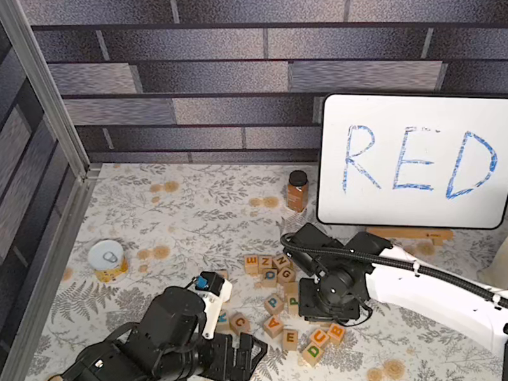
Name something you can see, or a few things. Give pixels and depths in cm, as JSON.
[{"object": "white dry-erase board", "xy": [384, 160], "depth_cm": 98.0}, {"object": "brown spice jar", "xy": [297, 188], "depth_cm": 108.1}]
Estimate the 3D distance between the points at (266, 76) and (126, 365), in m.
0.752
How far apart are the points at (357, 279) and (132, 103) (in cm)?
78.3
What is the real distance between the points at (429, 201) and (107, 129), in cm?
81.2
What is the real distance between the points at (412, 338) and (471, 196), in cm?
33.6
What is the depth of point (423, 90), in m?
1.105
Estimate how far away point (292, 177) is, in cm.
107.9
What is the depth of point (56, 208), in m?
1.160
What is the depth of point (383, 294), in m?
0.580
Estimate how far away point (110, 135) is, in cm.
120.2
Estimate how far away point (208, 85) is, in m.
1.093
